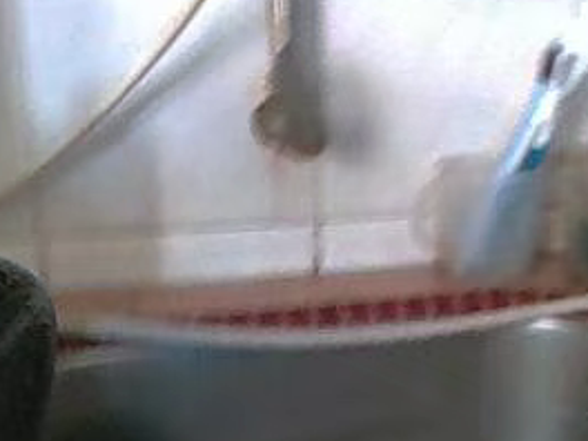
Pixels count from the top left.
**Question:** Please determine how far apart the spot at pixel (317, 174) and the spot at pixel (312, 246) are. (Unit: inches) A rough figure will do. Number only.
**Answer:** 2

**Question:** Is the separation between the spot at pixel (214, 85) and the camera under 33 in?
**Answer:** Yes

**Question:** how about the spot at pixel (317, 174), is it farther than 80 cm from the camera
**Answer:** No

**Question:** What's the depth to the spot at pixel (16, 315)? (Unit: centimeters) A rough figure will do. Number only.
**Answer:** 9

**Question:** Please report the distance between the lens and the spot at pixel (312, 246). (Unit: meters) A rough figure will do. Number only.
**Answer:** 0.64

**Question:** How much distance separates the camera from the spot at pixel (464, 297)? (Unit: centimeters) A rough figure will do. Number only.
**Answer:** 59

